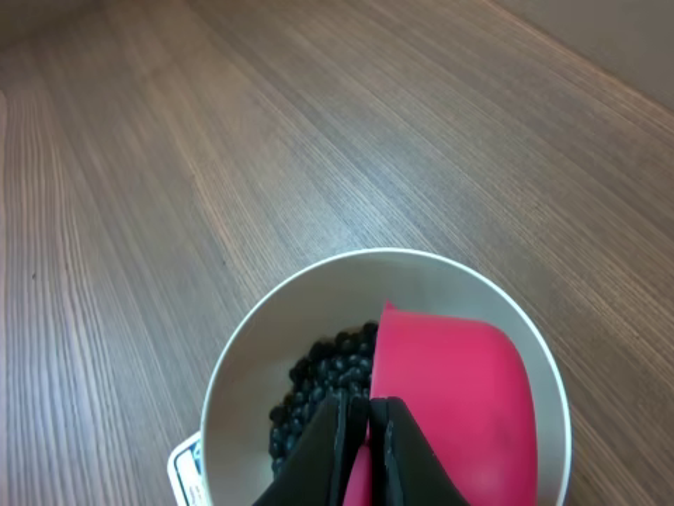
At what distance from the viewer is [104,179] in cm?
49.0

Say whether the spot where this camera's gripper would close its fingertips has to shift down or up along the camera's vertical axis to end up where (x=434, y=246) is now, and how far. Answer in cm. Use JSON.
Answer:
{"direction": "up", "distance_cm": 4.0}

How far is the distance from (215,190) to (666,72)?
0.401 meters

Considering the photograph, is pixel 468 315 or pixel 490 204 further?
pixel 490 204

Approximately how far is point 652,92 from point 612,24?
0.066m

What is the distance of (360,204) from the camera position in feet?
1.285

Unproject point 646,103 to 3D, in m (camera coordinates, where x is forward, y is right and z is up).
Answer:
(0.369, 0.264, 0.127)

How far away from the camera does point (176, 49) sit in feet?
1.912

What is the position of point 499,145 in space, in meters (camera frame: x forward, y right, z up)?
(0.386, 0.141, 0.093)

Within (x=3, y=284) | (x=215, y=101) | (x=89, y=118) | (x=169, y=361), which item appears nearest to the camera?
(x=169, y=361)

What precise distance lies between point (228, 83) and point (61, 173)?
20.7 cm

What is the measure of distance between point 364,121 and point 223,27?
0.273 metres

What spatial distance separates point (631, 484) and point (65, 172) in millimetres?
579

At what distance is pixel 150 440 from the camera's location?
0.333 metres

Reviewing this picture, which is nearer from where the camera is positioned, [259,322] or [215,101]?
[259,322]

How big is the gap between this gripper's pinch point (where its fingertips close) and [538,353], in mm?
136

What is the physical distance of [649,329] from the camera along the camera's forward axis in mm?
283

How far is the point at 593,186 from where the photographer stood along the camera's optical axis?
344 millimetres

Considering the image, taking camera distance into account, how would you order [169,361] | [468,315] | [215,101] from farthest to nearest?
[215,101] → [169,361] → [468,315]

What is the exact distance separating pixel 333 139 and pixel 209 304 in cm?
19.0

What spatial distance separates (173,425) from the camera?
0.335 m

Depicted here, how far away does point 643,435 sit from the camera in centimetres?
25.6

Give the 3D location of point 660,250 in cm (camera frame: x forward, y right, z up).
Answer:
(30.5, 22.8, 0.1)

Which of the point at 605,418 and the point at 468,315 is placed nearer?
the point at 468,315

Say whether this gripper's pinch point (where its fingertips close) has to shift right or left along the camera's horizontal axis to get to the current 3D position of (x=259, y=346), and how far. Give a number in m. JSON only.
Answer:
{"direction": "left", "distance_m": 0.048}

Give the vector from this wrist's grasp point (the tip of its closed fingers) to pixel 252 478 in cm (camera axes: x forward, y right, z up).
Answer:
(14.0, -4.9, -8.0)

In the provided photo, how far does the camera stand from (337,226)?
0.386 m
